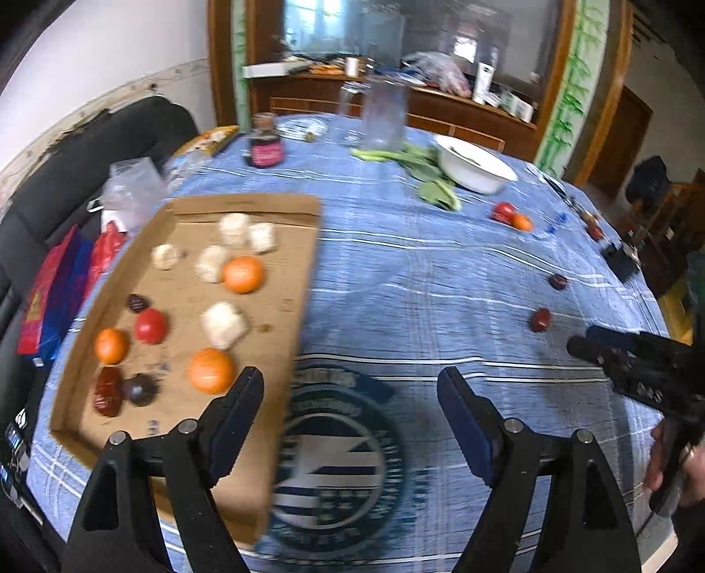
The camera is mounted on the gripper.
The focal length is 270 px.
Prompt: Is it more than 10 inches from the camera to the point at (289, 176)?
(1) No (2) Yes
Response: (2) Yes

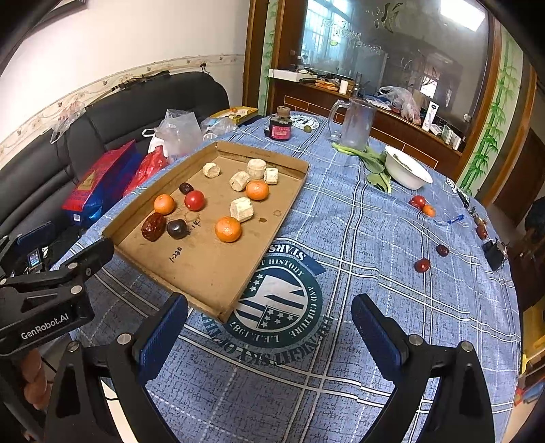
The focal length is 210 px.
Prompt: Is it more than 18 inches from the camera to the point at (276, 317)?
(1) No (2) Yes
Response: (1) No

